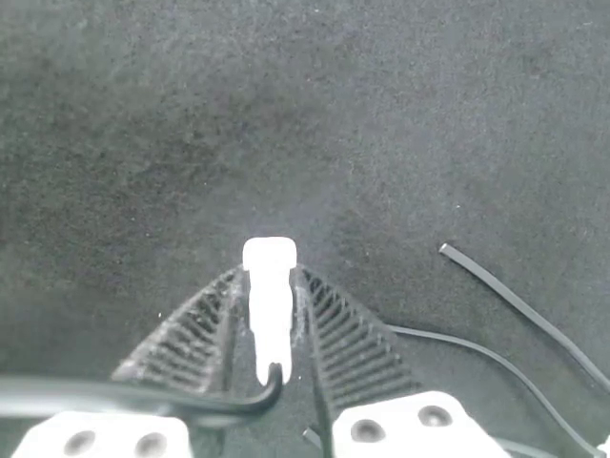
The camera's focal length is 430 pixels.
Which is nearer to the camera, would you say: pixel (437, 276) or pixel (199, 320)?
Pixel (199, 320).
9.5 in: is pixel (66, 335) farther than that from the camera? Answer yes or no.
No.
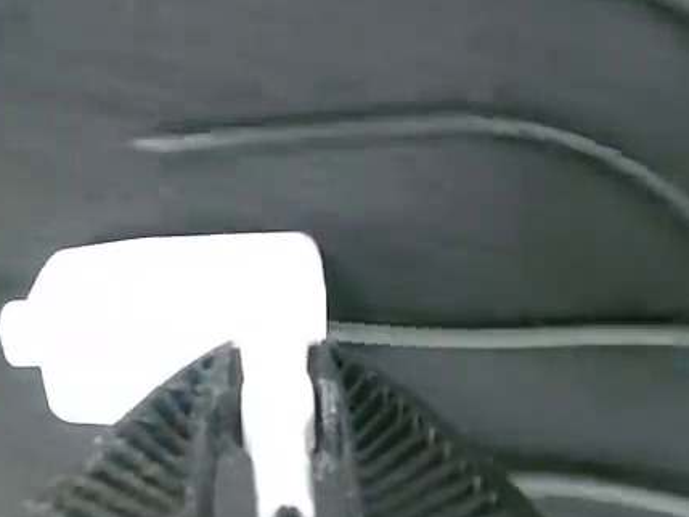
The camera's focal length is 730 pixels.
10 in: is pixel (585, 376) farther than that from the camera? Answer yes or no.
No.
